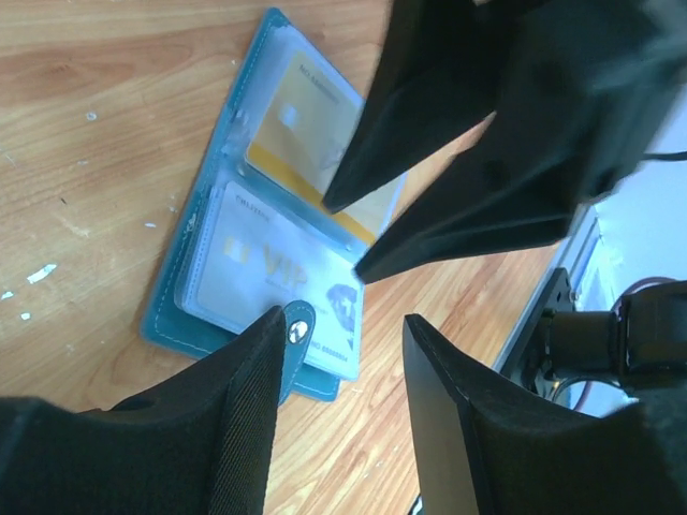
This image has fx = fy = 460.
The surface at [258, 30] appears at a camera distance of 21.1 centimeters.
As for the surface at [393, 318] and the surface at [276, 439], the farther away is the surface at [393, 318].
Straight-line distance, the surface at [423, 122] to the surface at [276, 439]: 14.4 centimeters.
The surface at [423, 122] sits 16.9 centimeters from the camera.
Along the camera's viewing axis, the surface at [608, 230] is 67.1 centimeters out.
